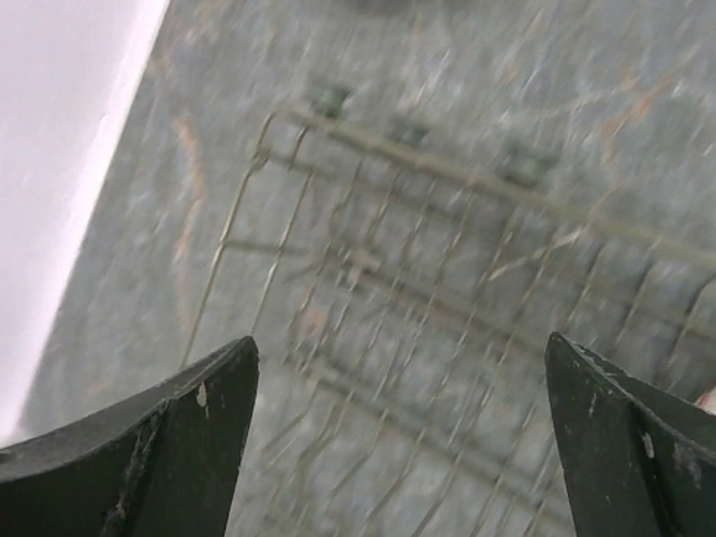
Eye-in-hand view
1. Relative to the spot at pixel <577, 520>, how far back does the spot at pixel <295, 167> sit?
around 324 millimeters
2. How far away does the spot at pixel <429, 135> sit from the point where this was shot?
around 388 millimeters
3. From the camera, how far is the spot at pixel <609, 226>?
around 327 millimeters
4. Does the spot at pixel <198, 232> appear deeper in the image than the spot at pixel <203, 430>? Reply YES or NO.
YES
